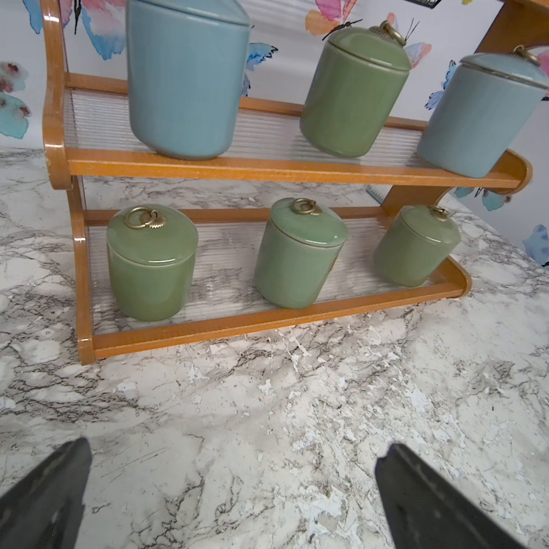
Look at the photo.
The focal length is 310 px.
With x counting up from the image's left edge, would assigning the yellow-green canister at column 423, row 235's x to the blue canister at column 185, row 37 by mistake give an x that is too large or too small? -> too large
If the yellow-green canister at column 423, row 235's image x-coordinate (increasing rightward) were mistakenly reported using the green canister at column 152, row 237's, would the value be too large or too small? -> too small
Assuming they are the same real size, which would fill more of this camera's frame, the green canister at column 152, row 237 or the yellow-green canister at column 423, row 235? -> the green canister
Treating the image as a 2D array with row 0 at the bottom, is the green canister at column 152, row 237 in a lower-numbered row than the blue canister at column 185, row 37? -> yes
